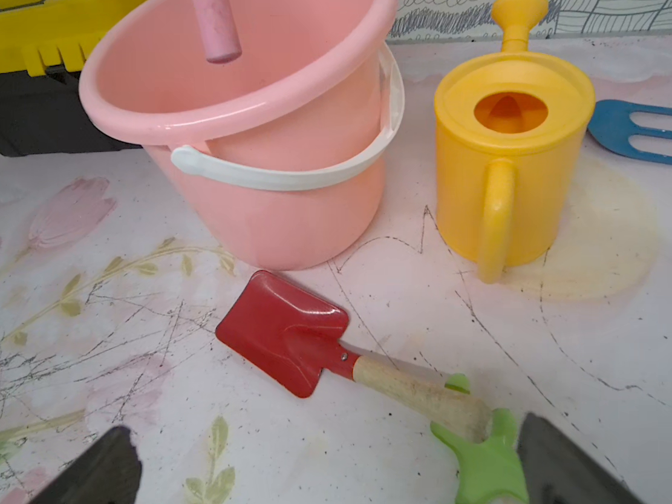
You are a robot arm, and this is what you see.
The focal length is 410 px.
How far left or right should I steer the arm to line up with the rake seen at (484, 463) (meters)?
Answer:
right 0.094
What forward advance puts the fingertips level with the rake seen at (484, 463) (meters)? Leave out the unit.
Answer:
0.092
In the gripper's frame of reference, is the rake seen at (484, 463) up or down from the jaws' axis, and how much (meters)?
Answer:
down 0.142
